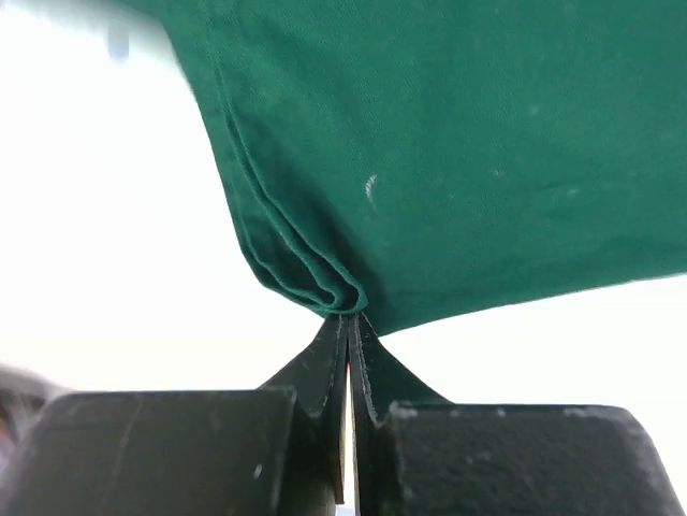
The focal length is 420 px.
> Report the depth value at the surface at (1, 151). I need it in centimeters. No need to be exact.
24 cm
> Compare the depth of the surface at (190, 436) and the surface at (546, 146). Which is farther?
the surface at (546, 146)
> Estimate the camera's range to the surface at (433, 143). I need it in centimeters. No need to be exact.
15 cm
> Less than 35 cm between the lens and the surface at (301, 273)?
yes
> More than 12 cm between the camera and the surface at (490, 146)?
yes
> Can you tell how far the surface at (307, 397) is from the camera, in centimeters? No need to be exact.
7 cm
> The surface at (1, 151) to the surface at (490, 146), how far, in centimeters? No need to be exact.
27 cm
